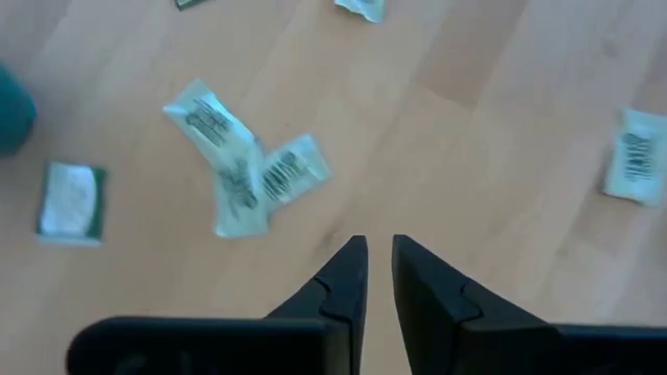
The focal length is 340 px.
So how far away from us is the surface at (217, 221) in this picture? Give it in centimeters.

22.1

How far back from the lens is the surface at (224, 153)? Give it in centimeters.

22.4

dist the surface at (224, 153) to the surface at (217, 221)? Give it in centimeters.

4.5

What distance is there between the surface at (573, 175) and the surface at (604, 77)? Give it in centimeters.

7.3

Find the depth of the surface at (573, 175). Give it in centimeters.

22.6

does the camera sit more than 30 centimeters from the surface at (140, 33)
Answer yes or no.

no

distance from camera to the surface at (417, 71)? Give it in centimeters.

23.2

